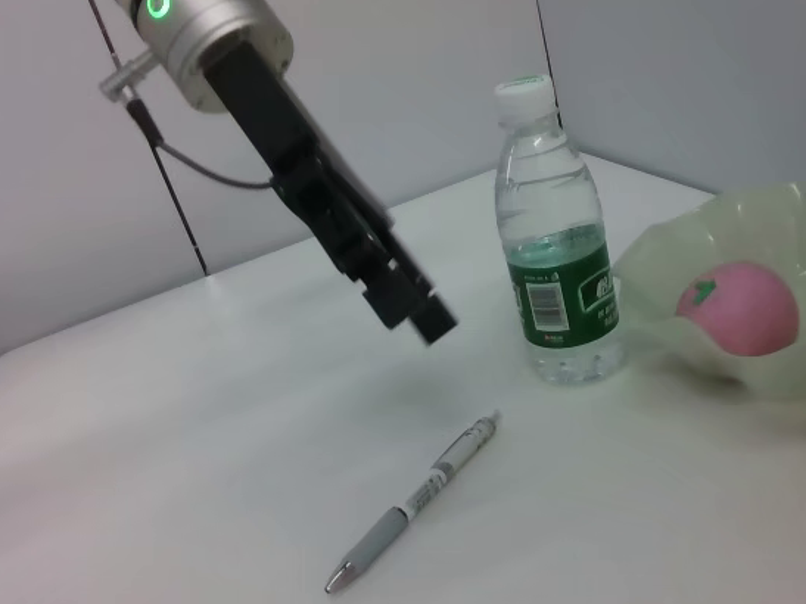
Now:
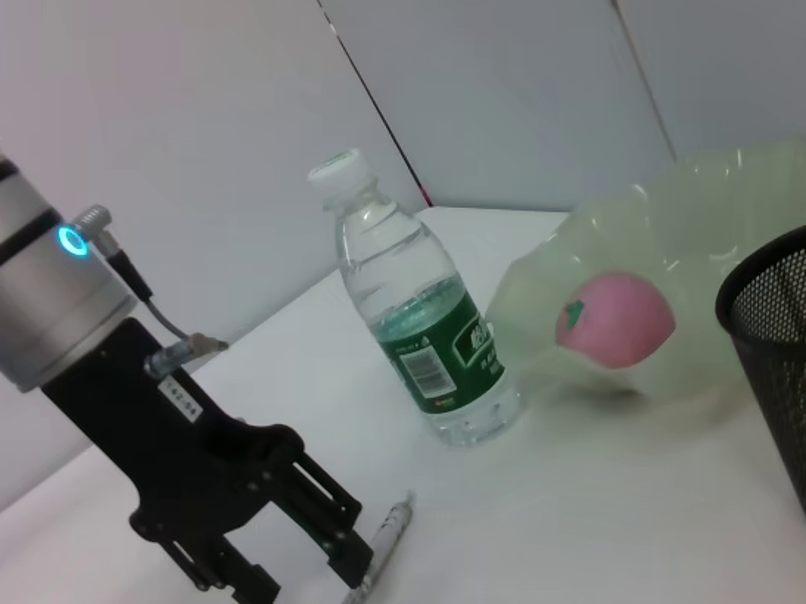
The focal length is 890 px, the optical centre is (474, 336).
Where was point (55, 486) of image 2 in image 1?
[157, 309]
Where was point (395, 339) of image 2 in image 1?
[527, 267]
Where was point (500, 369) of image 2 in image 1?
[613, 323]
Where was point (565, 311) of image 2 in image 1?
[694, 287]
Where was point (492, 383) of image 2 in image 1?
[602, 334]
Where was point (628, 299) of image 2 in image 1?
[762, 293]
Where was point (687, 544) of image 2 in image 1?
[758, 534]
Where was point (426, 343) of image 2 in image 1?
[555, 279]
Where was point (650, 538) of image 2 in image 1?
[723, 518]
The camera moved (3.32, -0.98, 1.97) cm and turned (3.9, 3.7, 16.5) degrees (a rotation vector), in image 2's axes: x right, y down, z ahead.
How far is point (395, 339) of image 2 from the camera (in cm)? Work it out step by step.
Match in image 1: (527, 267)
Lens distortion: small
Without the rotation = (527, 267) rotated by (-3.9, -3.7, -16.5) degrees = (457, 323)
Parallax in x = 457 - 395 = 62 px
Pixels from centre = 457 - 474 = -17 px
Depth = (focal length * move right - pixels from centre * move ahead) / parallax = (890 * 3.32 - (-17) * 1.97) / 62 = (2954.8 - (-33.49)) / 62 = 2988.29 / 62 = 48.2 cm
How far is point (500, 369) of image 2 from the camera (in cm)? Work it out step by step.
Match in image 1: (613, 323)
Lens distortion: small
Without the rotation = (613, 323) rotated by (-3.9, -3.7, -16.5) degrees = (555, 352)
Parallax in x = 555 - 500 = 55 px
Pixels from centre = 555 - 474 = 81 px
Depth = (focal length * move right - pixels from centre * move ahead) / parallax = (890 * 3.32 - 81 * 1.97) / 55 = (2954.8 - 159.57) / 55 = 2795.23 / 55 = 50.8 cm
